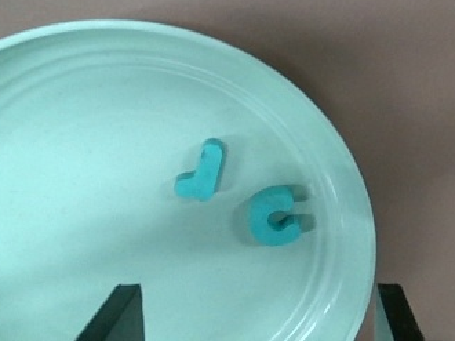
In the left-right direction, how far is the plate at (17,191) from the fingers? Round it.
Left 4 in.
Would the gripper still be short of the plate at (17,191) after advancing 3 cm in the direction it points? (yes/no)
Yes.
